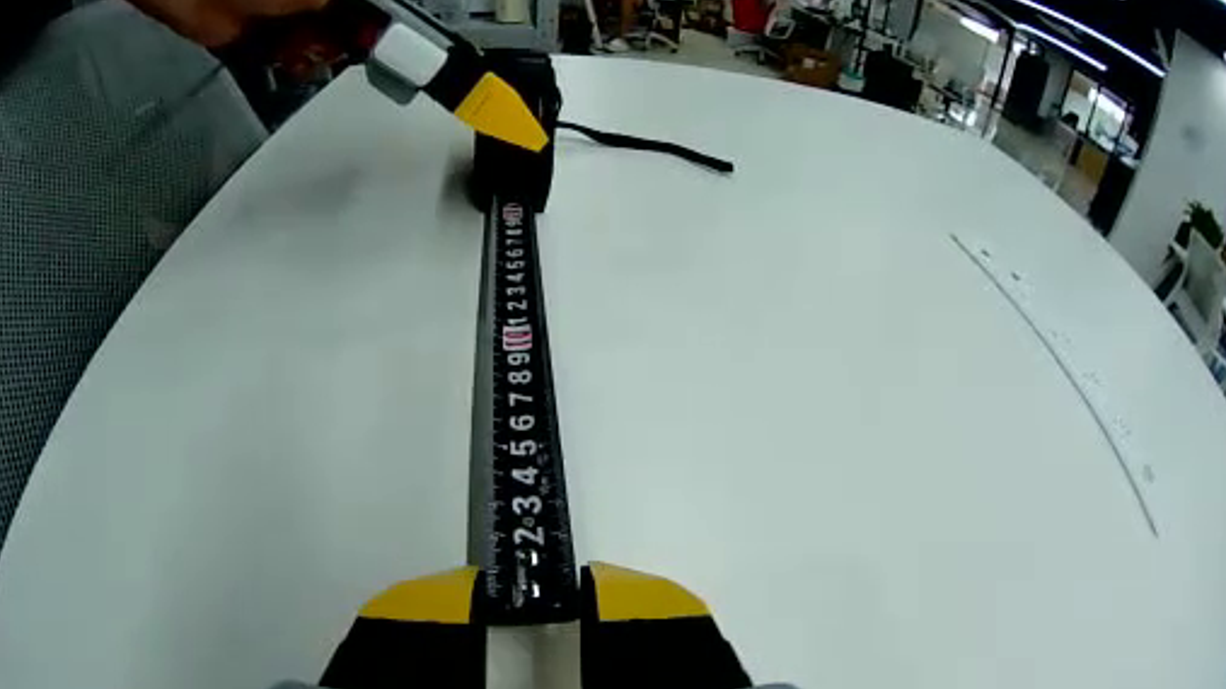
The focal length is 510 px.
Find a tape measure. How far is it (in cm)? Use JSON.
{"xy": [528, 549], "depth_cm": 12.2}
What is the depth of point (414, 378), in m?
0.188
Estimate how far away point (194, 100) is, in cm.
31.8
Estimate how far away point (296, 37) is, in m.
0.209
